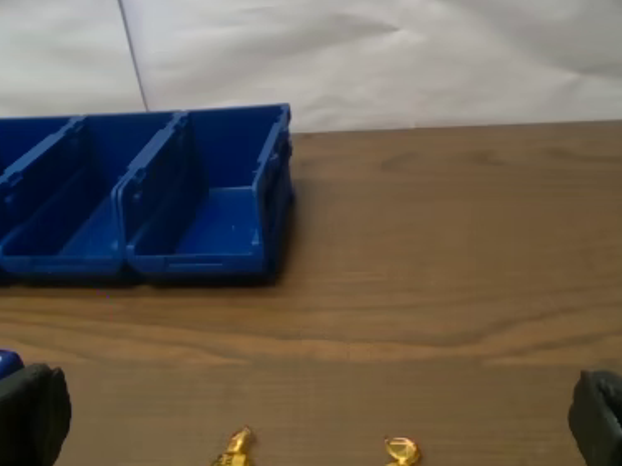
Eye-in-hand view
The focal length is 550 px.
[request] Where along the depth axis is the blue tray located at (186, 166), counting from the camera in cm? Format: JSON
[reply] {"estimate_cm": 46.7}
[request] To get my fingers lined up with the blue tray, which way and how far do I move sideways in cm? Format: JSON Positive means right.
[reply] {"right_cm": -12.6}
